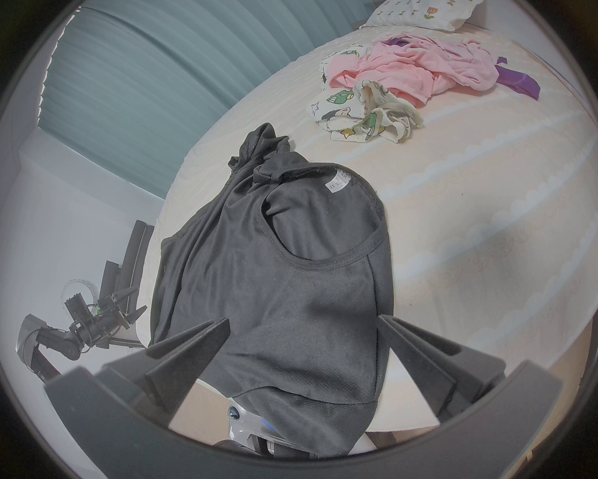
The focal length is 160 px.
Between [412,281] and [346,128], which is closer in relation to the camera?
[412,281]

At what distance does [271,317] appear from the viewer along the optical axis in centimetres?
16.5

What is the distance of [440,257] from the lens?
0.341ft

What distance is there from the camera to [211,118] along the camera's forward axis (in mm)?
1190

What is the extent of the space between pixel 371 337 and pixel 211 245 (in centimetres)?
27.0

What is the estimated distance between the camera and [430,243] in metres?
0.112

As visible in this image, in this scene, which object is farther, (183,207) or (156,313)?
(183,207)

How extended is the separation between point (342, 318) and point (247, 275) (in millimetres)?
132

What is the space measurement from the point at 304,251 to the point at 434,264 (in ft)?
0.405

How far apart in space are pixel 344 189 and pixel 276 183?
10.4 centimetres

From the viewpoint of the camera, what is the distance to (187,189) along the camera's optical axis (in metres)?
0.586

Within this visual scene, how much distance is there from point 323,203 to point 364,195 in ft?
0.148

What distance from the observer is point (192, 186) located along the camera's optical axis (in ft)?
1.816

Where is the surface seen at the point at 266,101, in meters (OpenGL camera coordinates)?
(-0.120, 0.519, -0.484)

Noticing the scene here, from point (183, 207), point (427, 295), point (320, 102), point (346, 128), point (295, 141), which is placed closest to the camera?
point (427, 295)

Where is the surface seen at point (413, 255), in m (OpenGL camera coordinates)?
(0.096, -0.013, -0.117)

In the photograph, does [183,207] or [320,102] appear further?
[183,207]

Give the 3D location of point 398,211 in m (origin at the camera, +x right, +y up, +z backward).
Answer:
(0.095, 0.027, -0.136)

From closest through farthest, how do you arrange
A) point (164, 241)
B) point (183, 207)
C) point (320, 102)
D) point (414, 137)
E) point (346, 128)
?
point (414, 137) → point (346, 128) → point (320, 102) → point (164, 241) → point (183, 207)

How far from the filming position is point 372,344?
0.104 m

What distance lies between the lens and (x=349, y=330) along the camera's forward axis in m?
0.117

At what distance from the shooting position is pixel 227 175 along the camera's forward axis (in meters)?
0.373

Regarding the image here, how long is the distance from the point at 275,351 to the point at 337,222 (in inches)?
5.76
